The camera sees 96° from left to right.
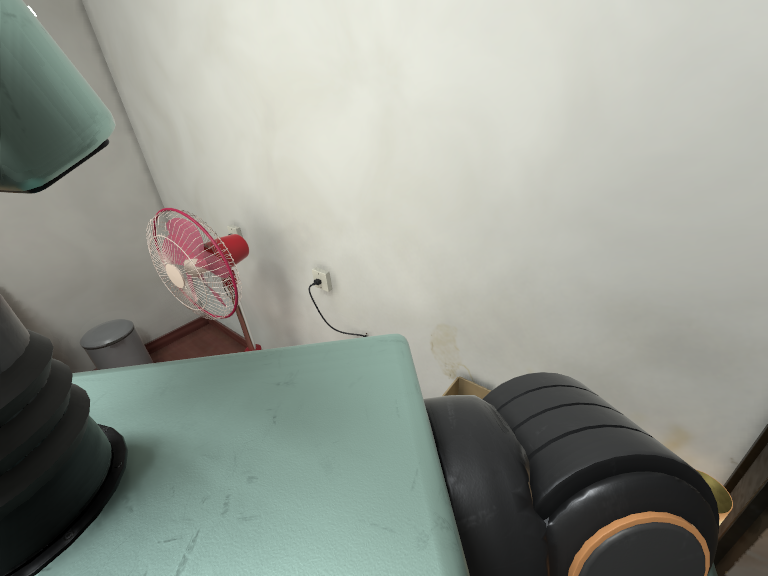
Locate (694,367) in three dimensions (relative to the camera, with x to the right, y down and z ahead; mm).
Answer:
(606, 155, 675)

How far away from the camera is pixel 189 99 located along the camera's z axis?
1.420 meters

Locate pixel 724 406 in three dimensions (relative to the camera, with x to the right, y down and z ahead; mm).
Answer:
(661, 230, 672)

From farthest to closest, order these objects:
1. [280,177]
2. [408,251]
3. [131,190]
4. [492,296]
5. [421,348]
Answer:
[131,190]
[280,177]
[421,348]
[408,251]
[492,296]

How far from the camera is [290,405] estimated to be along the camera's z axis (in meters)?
0.159

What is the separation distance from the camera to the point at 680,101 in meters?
0.531

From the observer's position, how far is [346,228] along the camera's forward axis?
114.9 centimetres

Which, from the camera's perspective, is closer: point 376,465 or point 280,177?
point 376,465

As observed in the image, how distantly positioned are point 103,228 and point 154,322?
658 mm

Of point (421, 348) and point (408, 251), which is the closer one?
point (408, 251)

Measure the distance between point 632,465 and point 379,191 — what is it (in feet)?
3.016

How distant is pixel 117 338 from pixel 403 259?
1.733 meters

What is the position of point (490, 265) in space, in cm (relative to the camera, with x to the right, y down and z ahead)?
(26.6, -5.6, 86.5)

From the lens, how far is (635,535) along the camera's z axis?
139 millimetres

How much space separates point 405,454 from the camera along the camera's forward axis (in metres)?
0.134

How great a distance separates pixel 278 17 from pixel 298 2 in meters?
0.094

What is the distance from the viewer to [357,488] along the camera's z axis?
0.123 metres

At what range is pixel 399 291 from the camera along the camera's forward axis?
1.118 m

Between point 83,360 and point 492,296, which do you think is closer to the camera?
point 492,296

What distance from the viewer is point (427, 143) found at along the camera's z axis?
32.66 inches

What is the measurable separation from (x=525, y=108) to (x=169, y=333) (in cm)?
251.3

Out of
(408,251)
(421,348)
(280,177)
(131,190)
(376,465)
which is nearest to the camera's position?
(376,465)

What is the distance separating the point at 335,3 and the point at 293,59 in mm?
212
